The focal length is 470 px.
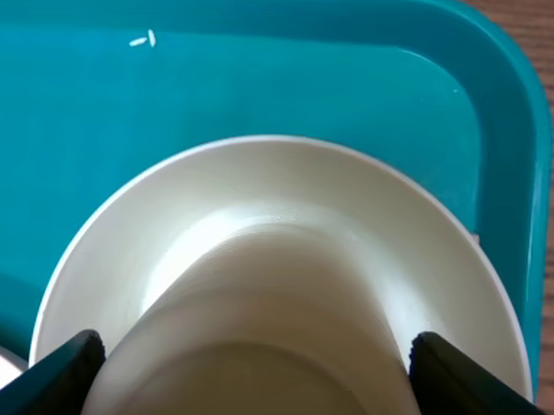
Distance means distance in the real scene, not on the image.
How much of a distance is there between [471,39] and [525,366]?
98mm

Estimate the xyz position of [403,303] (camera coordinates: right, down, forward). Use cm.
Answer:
(3.5, 2.7, 13.5)

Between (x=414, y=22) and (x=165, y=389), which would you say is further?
(x=414, y=22)

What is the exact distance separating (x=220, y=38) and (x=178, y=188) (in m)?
0.07

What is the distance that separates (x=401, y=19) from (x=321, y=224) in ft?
0.25

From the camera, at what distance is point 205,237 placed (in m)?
0.13

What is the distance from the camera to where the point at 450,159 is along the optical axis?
15.8 cm

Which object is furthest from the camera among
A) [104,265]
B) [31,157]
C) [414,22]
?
[31,157]

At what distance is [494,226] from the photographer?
0.15 meters

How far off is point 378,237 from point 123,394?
0.259 feet

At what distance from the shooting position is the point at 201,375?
77mm

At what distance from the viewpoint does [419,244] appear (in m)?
0.12

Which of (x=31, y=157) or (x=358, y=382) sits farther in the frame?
(x=31, y=157)

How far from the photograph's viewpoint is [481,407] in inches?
2.71

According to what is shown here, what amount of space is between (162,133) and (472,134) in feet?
0.36

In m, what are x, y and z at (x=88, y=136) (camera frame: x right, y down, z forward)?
(-0.072, -0.027, 0.174)

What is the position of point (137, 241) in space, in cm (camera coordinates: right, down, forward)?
(-3.8, 0.9, 12.8)

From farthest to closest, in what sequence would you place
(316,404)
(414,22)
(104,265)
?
(414,22)
(104,265)
(316,404)

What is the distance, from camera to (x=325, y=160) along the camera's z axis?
0.12m

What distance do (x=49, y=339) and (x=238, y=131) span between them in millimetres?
90

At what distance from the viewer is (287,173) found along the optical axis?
124 millimetres

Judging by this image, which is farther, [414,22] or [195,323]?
[414,22]

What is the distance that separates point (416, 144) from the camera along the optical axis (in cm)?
16.0
